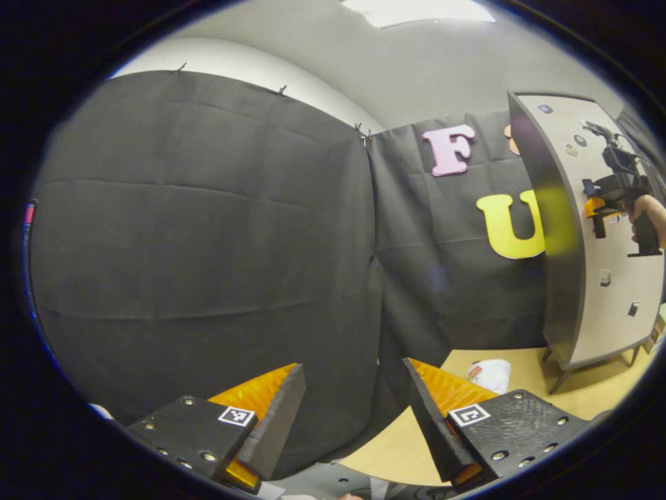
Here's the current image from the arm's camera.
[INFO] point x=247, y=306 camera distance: 63cm
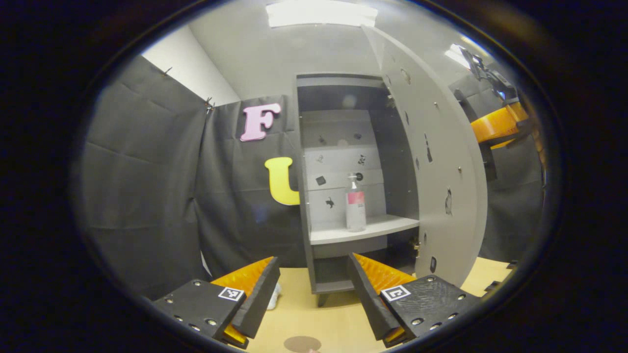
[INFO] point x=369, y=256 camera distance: 63cm
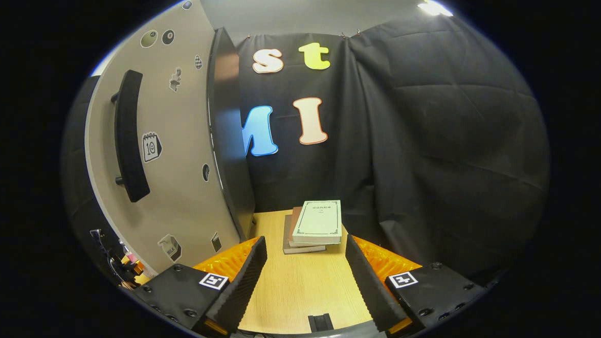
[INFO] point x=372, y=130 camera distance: 74cm
